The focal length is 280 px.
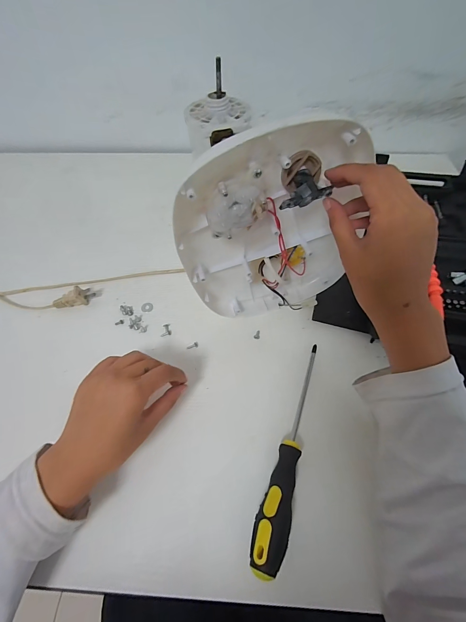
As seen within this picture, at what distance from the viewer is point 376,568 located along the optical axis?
24.1 centimetres

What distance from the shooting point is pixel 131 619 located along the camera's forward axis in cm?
34.7

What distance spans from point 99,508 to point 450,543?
0.290 metres

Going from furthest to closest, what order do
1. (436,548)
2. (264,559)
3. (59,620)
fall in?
(59,620)
(264,559)
(436,548)

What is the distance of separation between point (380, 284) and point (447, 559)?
197 millimetres

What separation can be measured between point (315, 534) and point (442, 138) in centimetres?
71.2

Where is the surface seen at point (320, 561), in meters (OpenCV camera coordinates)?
(0.080, 0.230, 0.259)

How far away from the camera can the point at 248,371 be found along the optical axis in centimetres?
34.2

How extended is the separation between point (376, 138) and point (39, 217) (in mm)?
692

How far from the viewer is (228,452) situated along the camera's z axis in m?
0.303

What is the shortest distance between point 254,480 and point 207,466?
51 mm

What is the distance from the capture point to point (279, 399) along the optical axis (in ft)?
1.049

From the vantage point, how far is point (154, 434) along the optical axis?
30.7cm

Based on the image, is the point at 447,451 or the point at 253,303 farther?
the point at 253,303

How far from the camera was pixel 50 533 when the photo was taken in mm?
216

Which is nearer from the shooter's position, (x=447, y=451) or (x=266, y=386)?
(x=447, y=451)

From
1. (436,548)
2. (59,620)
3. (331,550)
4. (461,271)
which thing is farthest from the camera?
(59,620)

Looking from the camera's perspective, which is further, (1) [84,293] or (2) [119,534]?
(1) [84,293]

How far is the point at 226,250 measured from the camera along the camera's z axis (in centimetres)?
30.9

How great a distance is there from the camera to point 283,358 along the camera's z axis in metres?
0.348

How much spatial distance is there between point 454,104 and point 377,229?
1.734 feet

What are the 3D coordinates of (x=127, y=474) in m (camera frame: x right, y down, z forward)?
(-0.108, 0.168, 0.289)

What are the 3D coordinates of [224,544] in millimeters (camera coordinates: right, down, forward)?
(-9, 225, 271)
